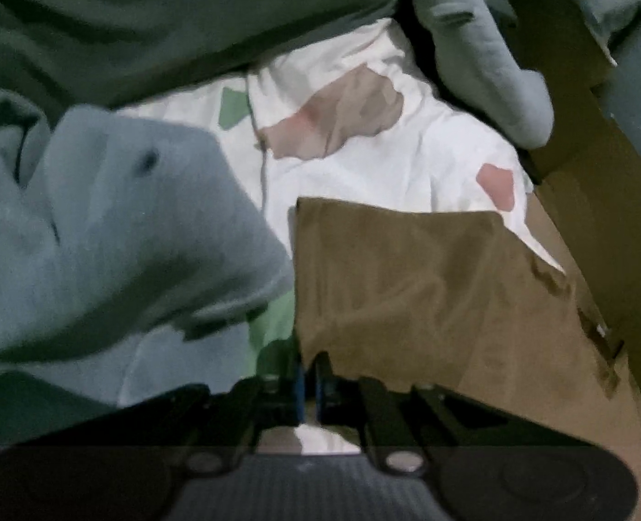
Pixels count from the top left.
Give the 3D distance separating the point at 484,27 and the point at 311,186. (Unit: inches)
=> 9.5 in
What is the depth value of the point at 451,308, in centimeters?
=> 22.9 cm
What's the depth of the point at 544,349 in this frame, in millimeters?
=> 268 mm
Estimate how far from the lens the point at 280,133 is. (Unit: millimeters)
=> 270 mm
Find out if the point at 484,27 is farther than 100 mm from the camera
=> Yes
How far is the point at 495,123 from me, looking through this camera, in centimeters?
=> 32.3 cm
